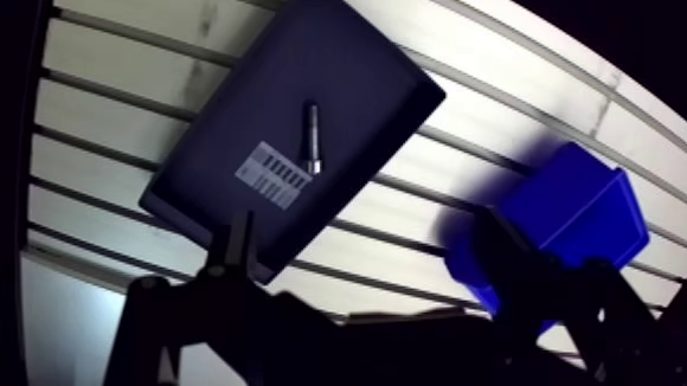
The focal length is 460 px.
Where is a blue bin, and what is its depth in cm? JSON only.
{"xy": [572, 208], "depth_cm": 30.0}
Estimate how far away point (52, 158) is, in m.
0.350
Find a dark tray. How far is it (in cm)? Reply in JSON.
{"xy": [321, 58], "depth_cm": 31.6}
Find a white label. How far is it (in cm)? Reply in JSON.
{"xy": [268, 172], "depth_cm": 35.1}
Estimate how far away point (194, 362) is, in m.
0.436
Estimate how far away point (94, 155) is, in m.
0.350
